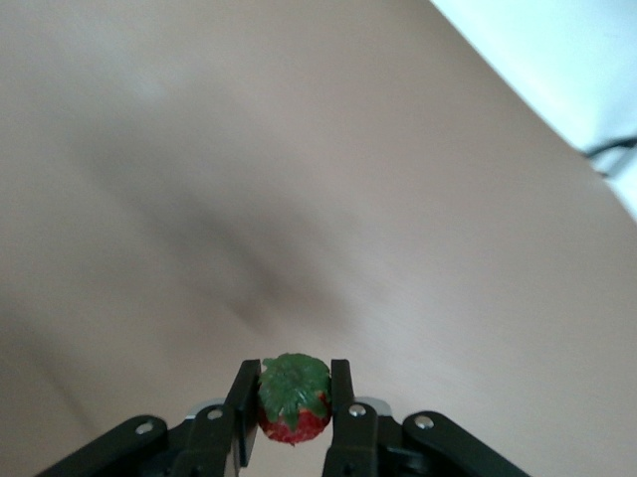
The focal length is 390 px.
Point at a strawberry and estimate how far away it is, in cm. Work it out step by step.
Pixel: (295, 402)
Opposite edges: (294, 354), (294, 443)
Span in pixels = 443 - 354 = 89 px
Physical span: about 3.1 cm
Depth = focal length * physical span / span in pixels = 390 * 3.1 / 89 = 13.6 cm
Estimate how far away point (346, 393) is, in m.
0.13
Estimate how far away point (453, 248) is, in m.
0.25
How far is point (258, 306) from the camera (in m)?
0.25
